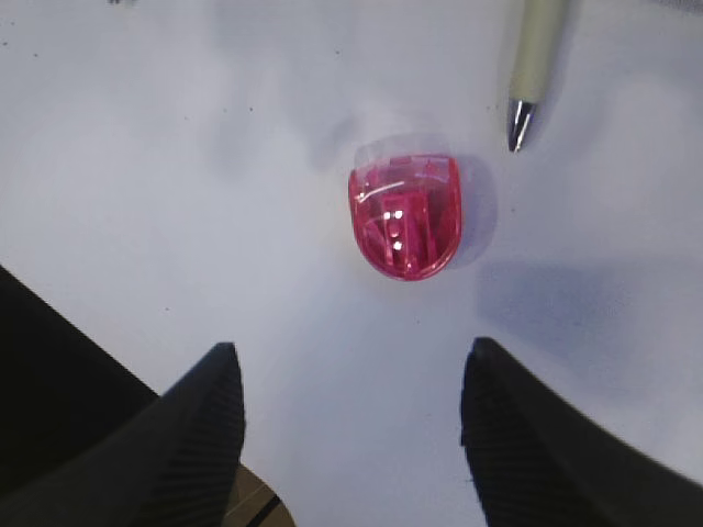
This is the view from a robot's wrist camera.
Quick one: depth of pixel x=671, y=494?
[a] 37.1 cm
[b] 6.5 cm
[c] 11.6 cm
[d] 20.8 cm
b
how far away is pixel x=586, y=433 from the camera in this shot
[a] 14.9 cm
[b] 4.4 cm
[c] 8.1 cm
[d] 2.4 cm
c
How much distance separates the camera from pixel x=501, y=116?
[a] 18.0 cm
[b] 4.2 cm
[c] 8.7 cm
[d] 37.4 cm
a
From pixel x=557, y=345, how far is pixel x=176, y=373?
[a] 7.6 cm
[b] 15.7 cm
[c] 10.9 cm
b
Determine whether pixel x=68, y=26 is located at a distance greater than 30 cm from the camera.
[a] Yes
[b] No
b
